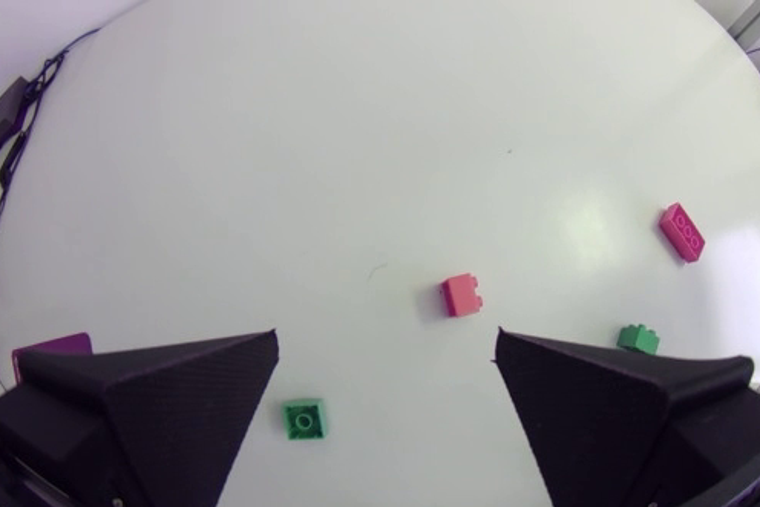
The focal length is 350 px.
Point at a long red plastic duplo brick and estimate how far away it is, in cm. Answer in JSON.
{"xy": [681, 232], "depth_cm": 27.6}
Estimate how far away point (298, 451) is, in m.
0.27
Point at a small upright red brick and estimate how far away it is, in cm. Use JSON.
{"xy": [460, 294], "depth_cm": 26.3}
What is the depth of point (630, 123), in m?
0.32
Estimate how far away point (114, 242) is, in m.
0.31
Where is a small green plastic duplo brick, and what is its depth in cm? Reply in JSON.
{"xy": [638, 337], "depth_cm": 24.7}
